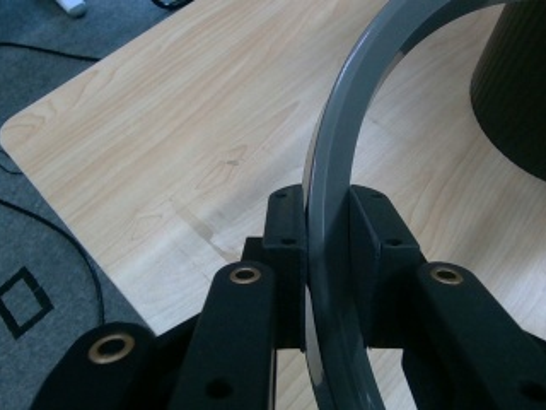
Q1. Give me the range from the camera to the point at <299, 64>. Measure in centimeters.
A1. 39.5 centimeters

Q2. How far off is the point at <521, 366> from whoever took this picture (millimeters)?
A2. 50 millimeters

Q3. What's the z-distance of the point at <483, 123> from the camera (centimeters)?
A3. 34.0 centimeters

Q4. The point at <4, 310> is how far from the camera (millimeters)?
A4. 954 millimeters

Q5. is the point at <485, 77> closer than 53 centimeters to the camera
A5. Yes

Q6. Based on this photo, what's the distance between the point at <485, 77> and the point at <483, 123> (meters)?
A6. 0.042 meters

